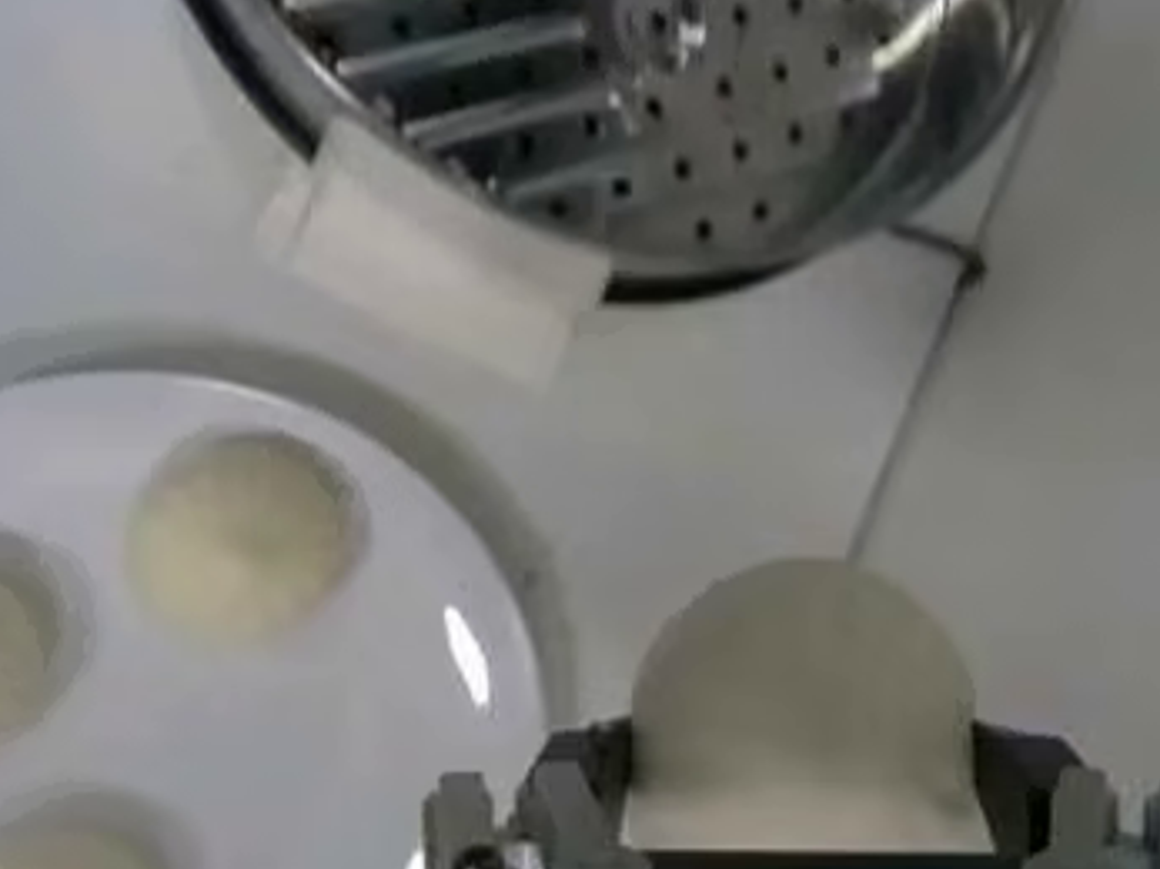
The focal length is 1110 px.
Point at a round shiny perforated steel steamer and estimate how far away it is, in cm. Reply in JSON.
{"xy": [697, 58], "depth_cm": 39.2}
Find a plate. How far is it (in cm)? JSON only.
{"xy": [265, 757], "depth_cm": 45.7}
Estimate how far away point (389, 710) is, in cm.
47.6
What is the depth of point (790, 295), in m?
0.573
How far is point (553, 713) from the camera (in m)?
0.512
